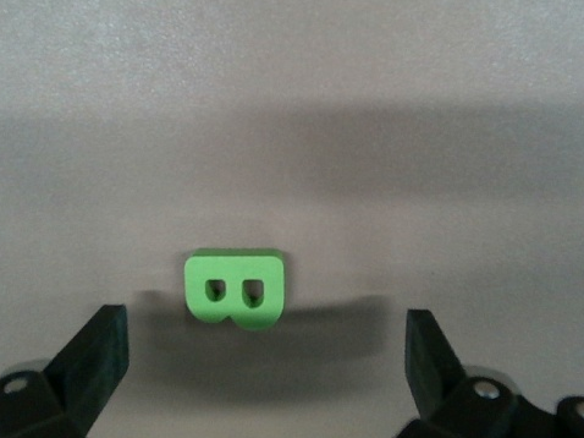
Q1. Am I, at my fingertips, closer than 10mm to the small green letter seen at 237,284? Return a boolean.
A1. False

